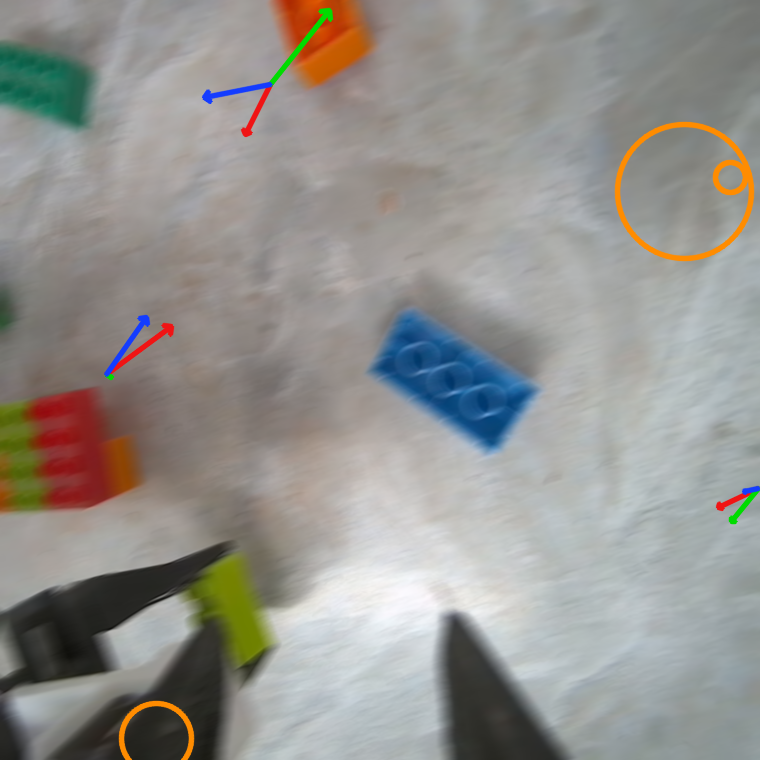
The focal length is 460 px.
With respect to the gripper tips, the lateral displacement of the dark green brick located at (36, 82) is 178 millimeters left.
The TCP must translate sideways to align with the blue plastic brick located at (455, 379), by 56 millimeters right.
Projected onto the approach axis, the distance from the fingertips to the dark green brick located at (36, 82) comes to 258 millimeters.
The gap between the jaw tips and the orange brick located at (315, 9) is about 237 millimeters.
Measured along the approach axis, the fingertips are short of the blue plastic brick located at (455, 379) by 120 millimeters.
